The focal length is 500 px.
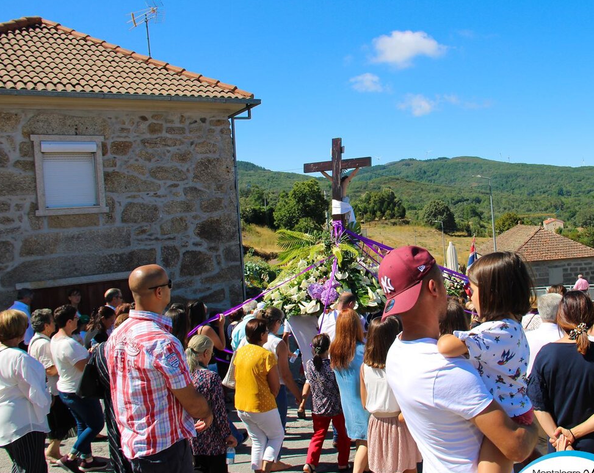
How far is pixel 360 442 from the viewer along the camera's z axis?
448cm

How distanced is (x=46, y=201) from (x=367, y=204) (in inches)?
2278

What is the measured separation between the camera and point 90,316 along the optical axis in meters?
8.09

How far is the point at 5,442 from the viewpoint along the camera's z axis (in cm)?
376

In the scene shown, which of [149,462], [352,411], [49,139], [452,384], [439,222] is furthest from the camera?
[439,222]

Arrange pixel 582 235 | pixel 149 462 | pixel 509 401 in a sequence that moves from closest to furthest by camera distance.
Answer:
1. pixel 509 401
2. pixel 149 462
3. pixel 582 235

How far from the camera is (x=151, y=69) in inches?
377

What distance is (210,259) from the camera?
934cm

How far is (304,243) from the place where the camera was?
6.03 meters

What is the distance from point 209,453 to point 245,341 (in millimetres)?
1310

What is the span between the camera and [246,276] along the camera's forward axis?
14.1 m

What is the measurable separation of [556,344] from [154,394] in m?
2.54

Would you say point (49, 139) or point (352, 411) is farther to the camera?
point (49, 139)

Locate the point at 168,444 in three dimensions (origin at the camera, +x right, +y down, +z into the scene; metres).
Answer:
(-0.71, 1.15, 2.79)

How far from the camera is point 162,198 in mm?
8916

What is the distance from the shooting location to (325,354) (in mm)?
4855

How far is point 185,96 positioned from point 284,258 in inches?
165

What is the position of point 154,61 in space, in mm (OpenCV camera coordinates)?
(-2808, -3458, 9963)

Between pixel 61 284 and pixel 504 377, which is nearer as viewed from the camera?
pixel 504 377

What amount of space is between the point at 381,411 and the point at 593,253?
30519 millimetres

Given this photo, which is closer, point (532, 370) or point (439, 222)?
point (532, 370)

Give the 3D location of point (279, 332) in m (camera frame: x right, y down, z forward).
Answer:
(-0.21, 1.14, 5.95)

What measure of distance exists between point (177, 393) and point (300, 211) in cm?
3019
